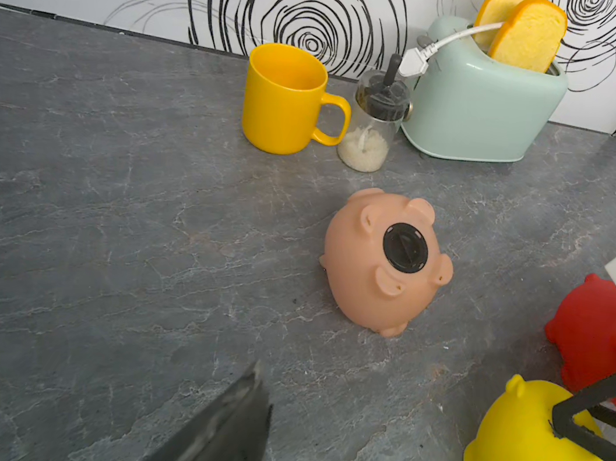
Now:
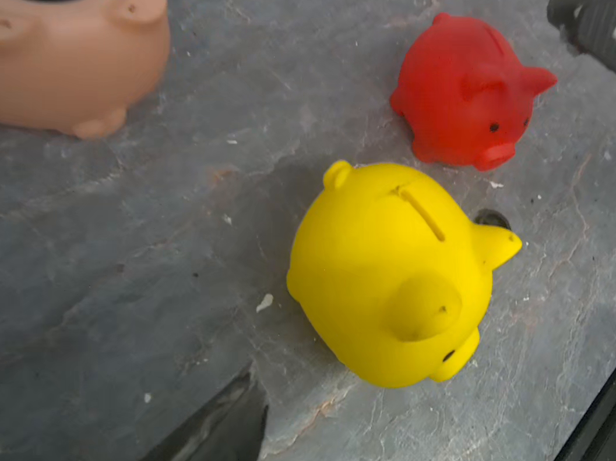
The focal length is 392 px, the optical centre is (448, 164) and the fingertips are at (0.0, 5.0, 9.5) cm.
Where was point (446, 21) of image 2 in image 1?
[596, 281]
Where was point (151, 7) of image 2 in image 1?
[447, 277]
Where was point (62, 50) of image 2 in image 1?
[407, 297]
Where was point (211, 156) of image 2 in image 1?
[434, 356]
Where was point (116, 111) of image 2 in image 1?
[404, 324]
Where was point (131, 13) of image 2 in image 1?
[439, 280]
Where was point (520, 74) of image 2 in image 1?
out of view
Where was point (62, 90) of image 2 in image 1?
[396, 315]
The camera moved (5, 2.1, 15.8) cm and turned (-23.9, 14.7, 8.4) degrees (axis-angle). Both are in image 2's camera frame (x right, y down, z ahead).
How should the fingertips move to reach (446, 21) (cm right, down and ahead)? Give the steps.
Match in image 1: (596, 281)
Lens distortion: small, but non-square pixels can throw off triangulation
Estimated depth ≈ 31.3 cm
Right of the camera ≈ -0.2 cm
Down from the camera ≈ -10.7 cm
From the fingertips = (right, down, depth) - fingertips = (-0.2, -10.7, 31.3) - (0.0, 5.0, 9.5) = (-0.2, -15.7, 21.8) cm
Between the fingers? no
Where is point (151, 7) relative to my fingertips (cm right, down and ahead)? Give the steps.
Match in image 1: (447, 277)
Lens distortion: small
With the camera's turn undone = (447, 277) rotated by (23.9, -14.7, -8.4) degrees = (349, 117)
Parallax in x = 349 - 151 = 198 px
Pixels from centre = 349 - 448 = -99 px
Depth = (focal length × move right - pixels from centre × move ahead) / parallax = (392 × 5 - (-99) × 15.8) / 198 = (1960 - (-1564.2)) / 198 = 3524.2 / 198 = 17.8 cm
Right of the camera ≈ -13.5 cm
Down from the camera ≈ -6.7 cm
From the fingertips = (right, down, depth) - fingertips = (-13.5, -6.7, 17.8) - (0.0, 5.0, 9.5) = (-13.5, -11.7, 8.3) cm
Between the fingers? no
